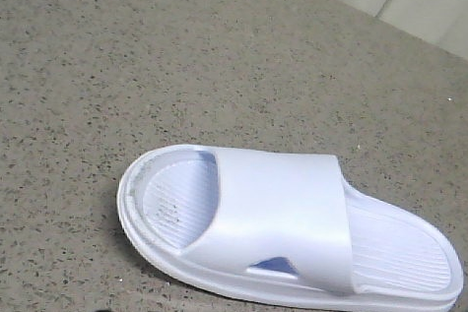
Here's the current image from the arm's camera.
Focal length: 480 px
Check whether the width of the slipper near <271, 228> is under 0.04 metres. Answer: nope
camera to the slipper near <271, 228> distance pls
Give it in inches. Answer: 10.2 inches
